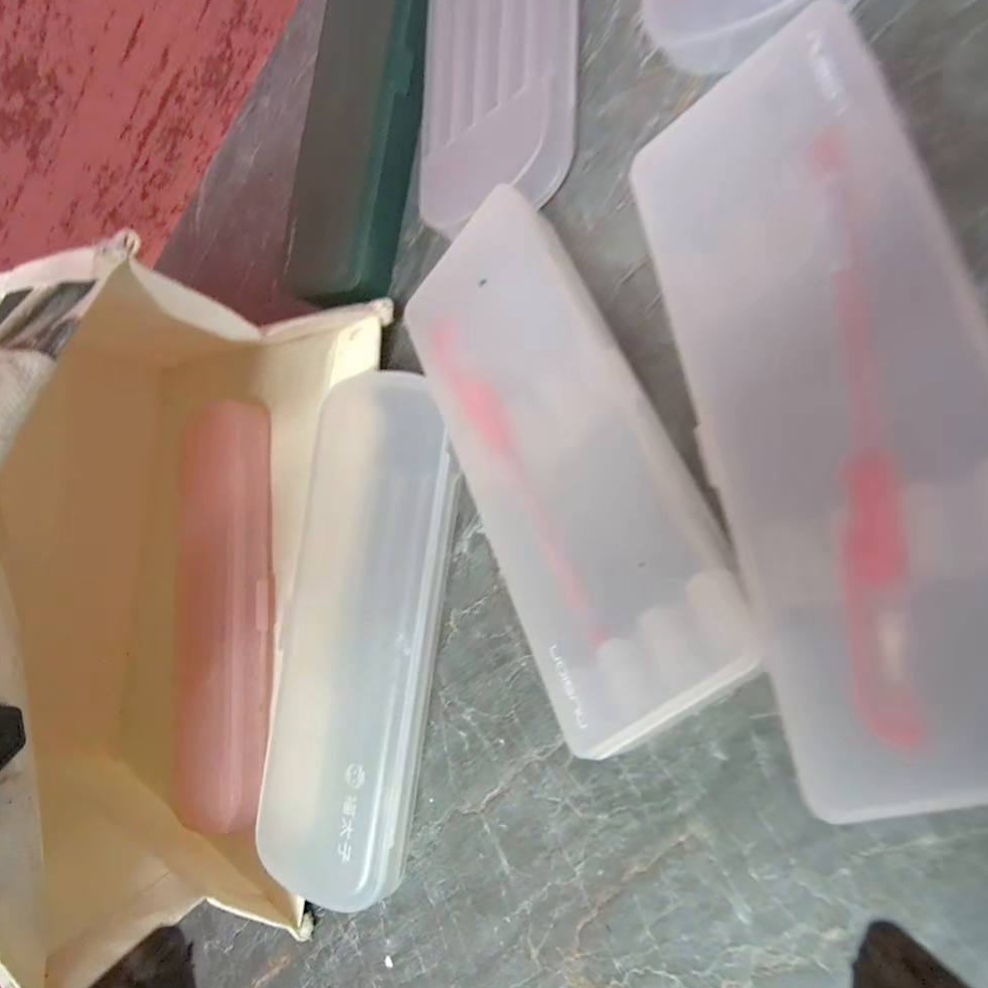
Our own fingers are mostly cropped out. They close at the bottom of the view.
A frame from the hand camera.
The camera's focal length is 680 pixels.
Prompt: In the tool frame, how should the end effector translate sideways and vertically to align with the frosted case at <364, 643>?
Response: 0.066 m to the left / 0.062 m down.

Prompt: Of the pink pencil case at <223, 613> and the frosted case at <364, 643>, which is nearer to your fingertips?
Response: The frosted case.

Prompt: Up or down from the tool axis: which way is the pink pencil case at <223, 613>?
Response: Down.

